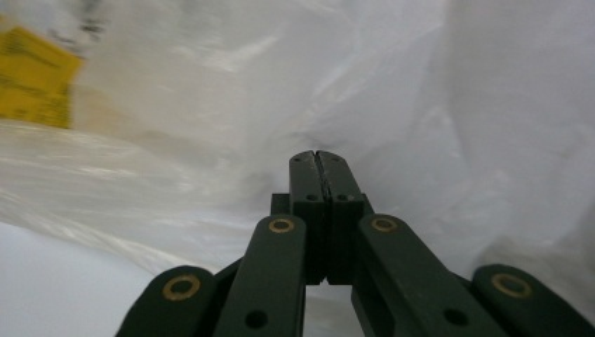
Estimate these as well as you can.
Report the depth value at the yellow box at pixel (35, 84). Approx. 0.120 metres
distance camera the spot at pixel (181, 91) Approx. 0.160 metres
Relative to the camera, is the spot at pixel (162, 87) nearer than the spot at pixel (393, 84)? No
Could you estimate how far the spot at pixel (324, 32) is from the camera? Approx. 0.141 metres
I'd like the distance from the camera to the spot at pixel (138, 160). Approx. 0.162 metres
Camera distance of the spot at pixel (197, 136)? Approx. 0.156 metres
